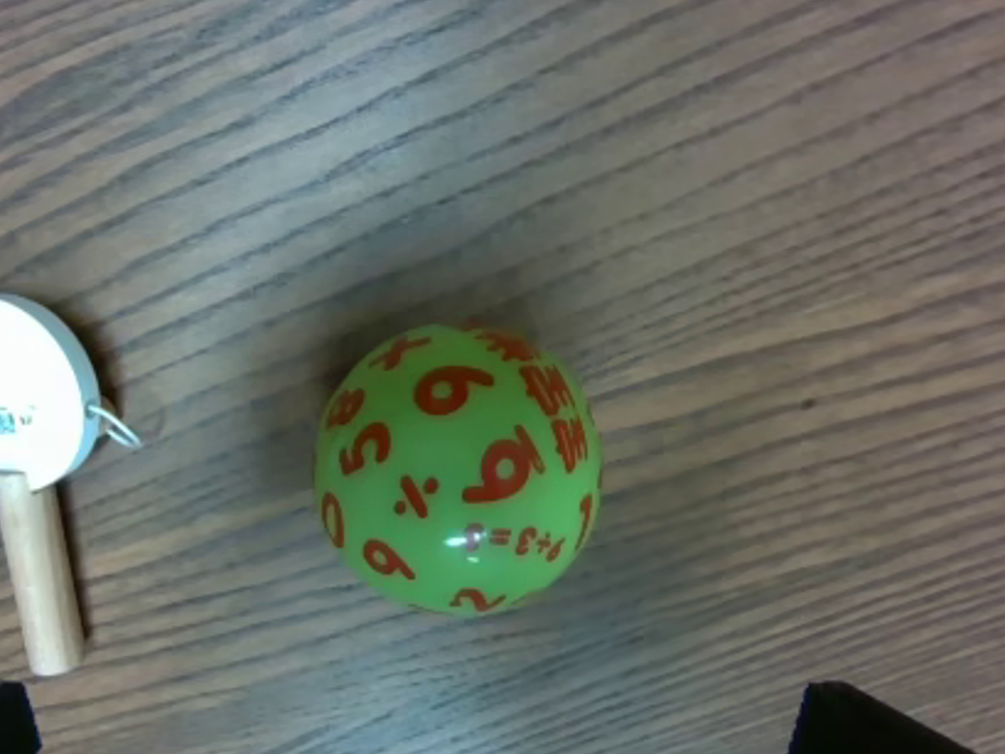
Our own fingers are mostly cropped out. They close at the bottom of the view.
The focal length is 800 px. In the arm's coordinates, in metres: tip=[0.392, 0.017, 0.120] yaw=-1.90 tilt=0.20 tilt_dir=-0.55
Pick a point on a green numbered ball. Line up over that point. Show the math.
Green numbered ball: pixel (460, 455)
Going straight down, the gripper lands at: (387, 538)
Error right in the picture: about 0.014 m
Error up in the picture: about 0.017 m
Picture right, in the arm's axes = (cos(yaw), sin(yaw)) = (cos(-1.90), sin(-1.90)) = (-0.323, -0.946)
Picture up, in the arm's axes = (-sin(yaw), cos(yaw)) = (0.946, -0.323)
Move = error right * picture right + error up * picture up = 0.014 * (-0.323, -0.946) + 0.017 * (0.946, -0.323) = (0.012, -0.019) m
New position = tip + move = (0.392, 0.017) + (0.012, -0.019) = (0.404, -0.002) m
Length of the move = sqrt(0.012^2 + (-0.019)^2) = 0.022 m
Lined up before the move (within 0.02 m)? 0.022 >= 0.02, so no
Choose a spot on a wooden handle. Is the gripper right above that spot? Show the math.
Wooden handle: pixel (28, 509)
Going straight down, the gripper lands at: (387, 538)
Error right in the picture: about -0.093 m
Error up in the picture: about -0.010 m (measured parallel to the ground, though from here the point appears above the landing spot)
Picture right, in the arm's axes = (cos(yaw), sin(yaw)) = (cos(-1.90), sin(-1.90)) = (-0.323, -0.946)
Picture up, in the arm's axes = (-sin(yaw), cos(yaw)) = (0.946, -0.323)
Move = error right * picture right + error up * picture up = -0.093 * (-0.323, -0.946) + (-0.010) * (0.946, -0.323) = (0.021, 0.091) m
New position = tip + move = (0.392, 0.017) + (0.021, 0.091) = (0.413, 0.108) m
Length of the move = sqrt(0.021^2 + 0.091^2) = 0.093 m
Lined up (within 0.02 m)? 0.093 >= 0.02, so no
